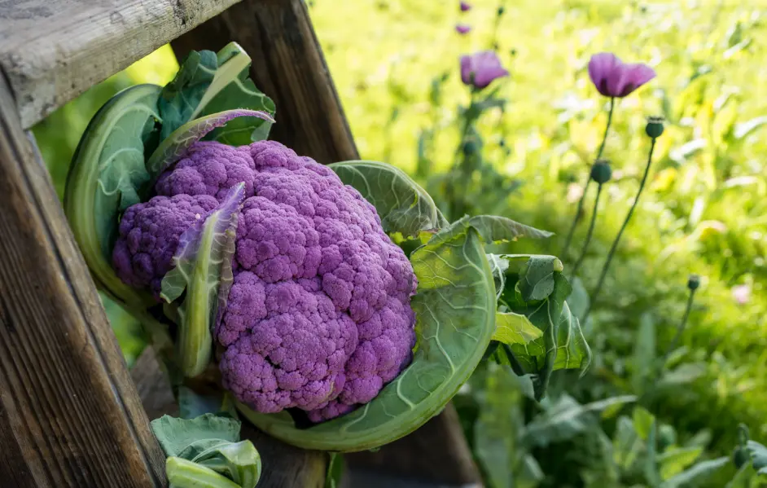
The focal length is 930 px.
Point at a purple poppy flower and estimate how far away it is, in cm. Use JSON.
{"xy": [617, 75], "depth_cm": 104.2}
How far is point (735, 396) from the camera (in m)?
1.305
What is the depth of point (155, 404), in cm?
91.5
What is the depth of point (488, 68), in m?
1.266
